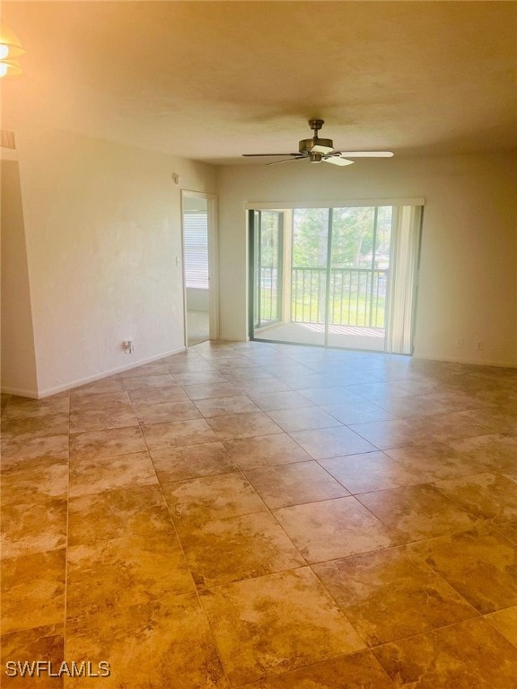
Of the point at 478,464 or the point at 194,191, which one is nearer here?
the point at 478,464

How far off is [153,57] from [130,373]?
11.1 ft

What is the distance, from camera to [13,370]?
438cm

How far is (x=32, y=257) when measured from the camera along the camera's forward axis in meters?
4.08

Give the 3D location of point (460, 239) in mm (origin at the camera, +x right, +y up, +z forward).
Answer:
(2429, 1271, 5566)

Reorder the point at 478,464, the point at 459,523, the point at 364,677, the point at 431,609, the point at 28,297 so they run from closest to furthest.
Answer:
the point at 364,677 < the point at 431,609 < the point at 459,523 < the point at 478,464 < the point at 28,297

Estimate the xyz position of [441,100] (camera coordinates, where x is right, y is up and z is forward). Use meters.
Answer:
(1.29, 1.73, 3.26)

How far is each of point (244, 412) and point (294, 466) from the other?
1.06 meters

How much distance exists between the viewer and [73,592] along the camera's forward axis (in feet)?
6.47

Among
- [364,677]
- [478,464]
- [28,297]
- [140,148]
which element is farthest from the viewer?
[140,148]

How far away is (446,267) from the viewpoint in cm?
569

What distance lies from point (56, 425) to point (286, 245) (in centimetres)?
491

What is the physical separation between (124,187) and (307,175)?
2415 mm

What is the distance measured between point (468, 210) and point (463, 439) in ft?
10.4

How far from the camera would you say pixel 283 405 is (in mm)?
4234

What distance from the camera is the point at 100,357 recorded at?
4.96 metres

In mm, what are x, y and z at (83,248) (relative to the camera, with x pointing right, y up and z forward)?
(-1738, 952, 4598)

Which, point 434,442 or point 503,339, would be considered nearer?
point 434,442

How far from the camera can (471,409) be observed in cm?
417

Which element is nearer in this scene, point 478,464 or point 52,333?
point 478,464

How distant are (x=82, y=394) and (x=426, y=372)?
12.4 feet

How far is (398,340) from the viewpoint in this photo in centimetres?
631

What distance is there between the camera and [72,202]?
439 centimetres
